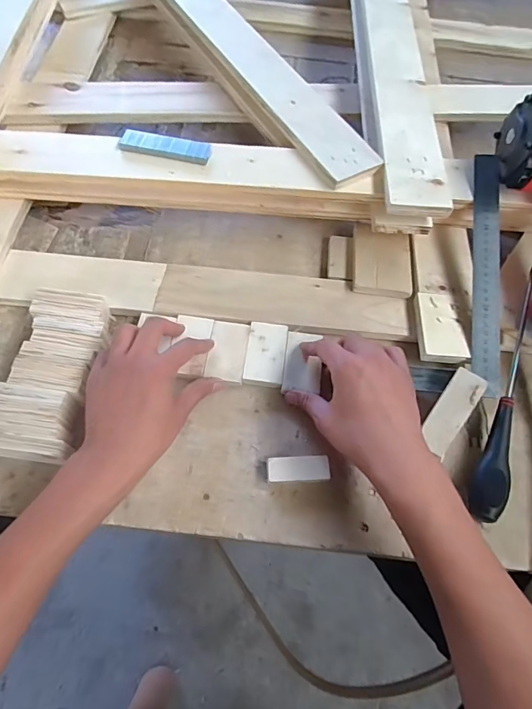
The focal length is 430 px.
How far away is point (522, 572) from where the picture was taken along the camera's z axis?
402 mm

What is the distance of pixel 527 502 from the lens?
42.8 cm

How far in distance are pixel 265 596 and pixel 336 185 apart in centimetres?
87.4

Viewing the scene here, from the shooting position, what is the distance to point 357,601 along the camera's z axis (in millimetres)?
955

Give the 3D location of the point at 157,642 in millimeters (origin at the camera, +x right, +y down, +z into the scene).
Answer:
(-232, 616, 924)

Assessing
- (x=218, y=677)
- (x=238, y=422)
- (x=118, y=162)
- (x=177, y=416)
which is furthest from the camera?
(x=218, y=677)

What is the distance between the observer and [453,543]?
311 millimetres

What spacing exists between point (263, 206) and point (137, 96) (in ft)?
0.926

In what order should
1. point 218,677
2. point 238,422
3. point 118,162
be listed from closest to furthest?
1. point 238,422
2. point 118,162
3. point 218,677

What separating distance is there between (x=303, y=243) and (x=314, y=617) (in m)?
0.801

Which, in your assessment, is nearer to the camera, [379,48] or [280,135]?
[280,135]

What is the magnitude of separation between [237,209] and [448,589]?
1.530 ft

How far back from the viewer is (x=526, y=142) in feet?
1.578

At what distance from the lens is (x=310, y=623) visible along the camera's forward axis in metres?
0.922

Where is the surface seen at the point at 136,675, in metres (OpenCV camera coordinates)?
(-0.269, 0.666, 0.896)

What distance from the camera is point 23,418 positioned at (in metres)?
0.409

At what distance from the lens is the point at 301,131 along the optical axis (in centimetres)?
54.1

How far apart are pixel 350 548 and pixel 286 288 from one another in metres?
0.290

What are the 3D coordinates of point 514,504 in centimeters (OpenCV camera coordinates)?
(24.3, 14.7, 42.2)

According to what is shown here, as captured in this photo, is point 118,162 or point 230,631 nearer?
point 118,162

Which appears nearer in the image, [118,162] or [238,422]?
[238,422]

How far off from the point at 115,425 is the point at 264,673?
2.642 feet

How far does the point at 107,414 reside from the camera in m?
0.370
